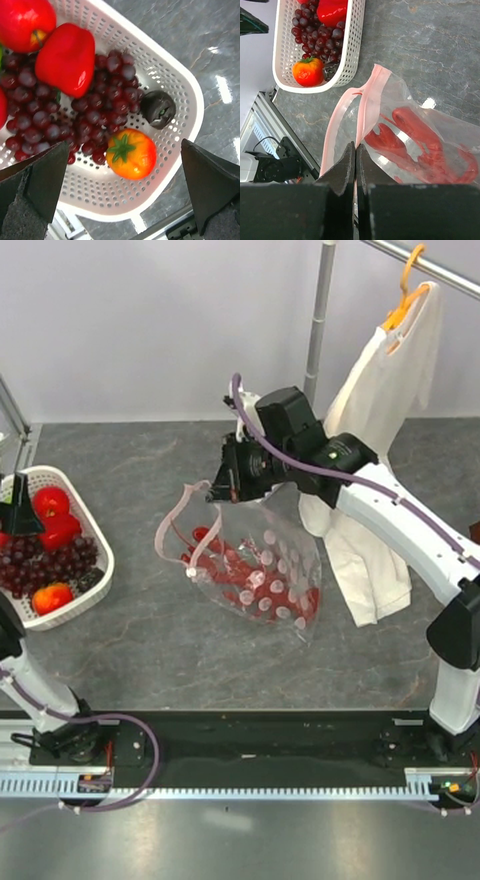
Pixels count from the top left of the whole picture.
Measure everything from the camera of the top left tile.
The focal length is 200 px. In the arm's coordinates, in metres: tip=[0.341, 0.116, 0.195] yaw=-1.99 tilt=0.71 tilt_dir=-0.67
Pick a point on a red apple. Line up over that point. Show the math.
Red apple: at (18, 19)
Where the gripper would land: (105, 117)
Gap right in the image ≈ -0.094 m
Gap up in the image ≈ 0.115 m
Image right, in the arm's axes = (cos(yaw), sin(yaw)) = (cos(-1.99), sin(-1.99)) = (-0.407, -0.913)
Image up, in the arm's axes = (-sin(yaw), cos(yaw)) = (0.913, -0.407)
Move = gap right * image right + gap up * image up = -0.094 * (-0.407, -0.913) + 0.115 * (0.913, -0.407) = (0.143, 0.039) m
New position = tip + move = (0.341, 0.116) + (0.143, 0.039) = (0.484, 0.155) m
Distance to move = sqrt(0.143^2 + 0.039^2) = 0.148 m
Lined up before the move (within 0.02 m)? 0.148 >= 0.02, so no
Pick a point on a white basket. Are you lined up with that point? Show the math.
White basket: at (188, 95)
Where the gripper would land: (105, 117)
Gap right in the image ≈ 0.117 m
Gap up in the image ≈ 0.028 m
Image right, in the arm's axes = (cos(yaw), sin(yaw)) = (cos(-1.99), sin(-1.99)) = (-0.407, -0.913)
Image up, in the arm's axes = (-sin(yaw), cos(yaw)) = (0.913, -0.407)
Move = gap right * image right + gap up * image up = 0.117 * (-0.407, -0.913) + 0.028 * (0.913, -0.407) = (-0.022, -0.118) m
New position = tip + move = (0.341, 0.116) + (-0.022, -0.118) = (0.319, -0.002) m
Distance to move = sqrt((-0.022)^2 + (-0.118)^2) = 0.120 m
Lined up (within 0.02 m)? 0.120 >= 0.02, so no
